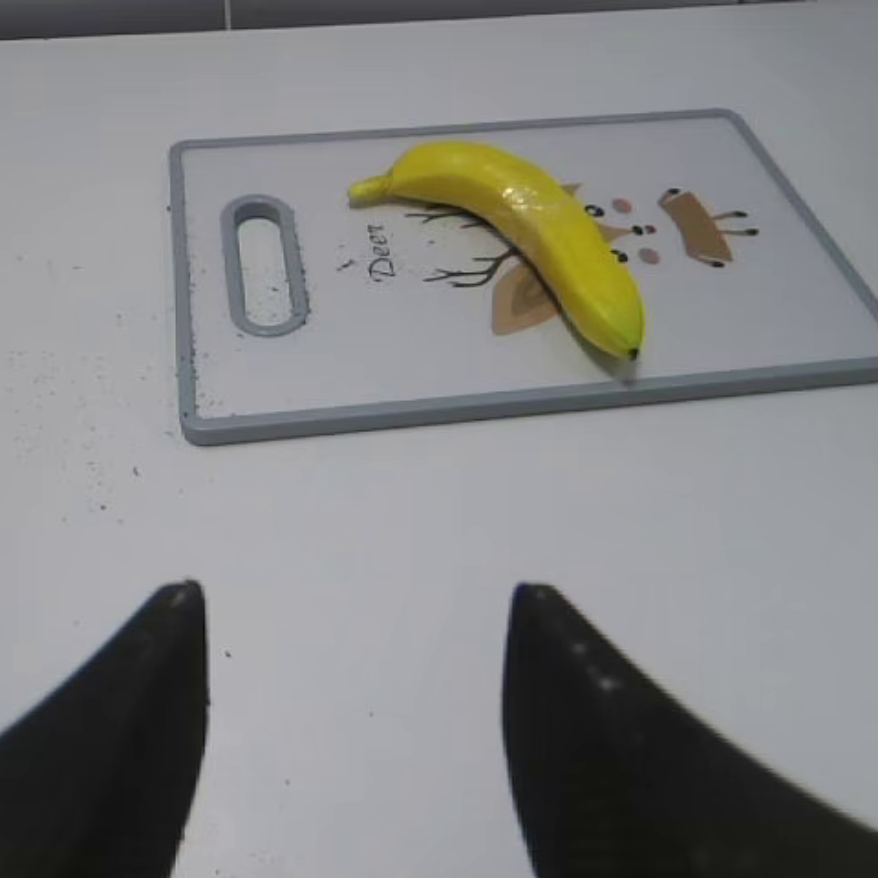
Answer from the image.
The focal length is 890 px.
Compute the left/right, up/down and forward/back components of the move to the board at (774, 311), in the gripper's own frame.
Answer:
219 mm right, 41 mm down, 352 mm forward.
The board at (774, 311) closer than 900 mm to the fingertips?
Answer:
Yes.
